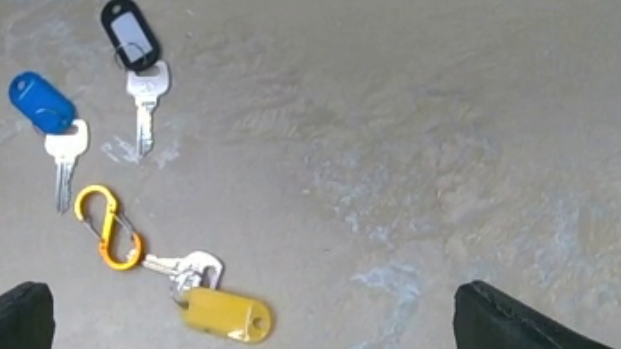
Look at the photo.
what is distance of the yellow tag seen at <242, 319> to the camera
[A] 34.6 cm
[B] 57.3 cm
A
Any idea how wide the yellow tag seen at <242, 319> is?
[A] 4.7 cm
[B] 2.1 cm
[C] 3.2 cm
B
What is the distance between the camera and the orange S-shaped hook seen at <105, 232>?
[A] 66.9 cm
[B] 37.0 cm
B
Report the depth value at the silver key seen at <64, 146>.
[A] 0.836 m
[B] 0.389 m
B
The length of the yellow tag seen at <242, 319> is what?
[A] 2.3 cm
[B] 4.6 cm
B
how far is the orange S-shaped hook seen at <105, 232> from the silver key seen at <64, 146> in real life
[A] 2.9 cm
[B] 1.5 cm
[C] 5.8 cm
C
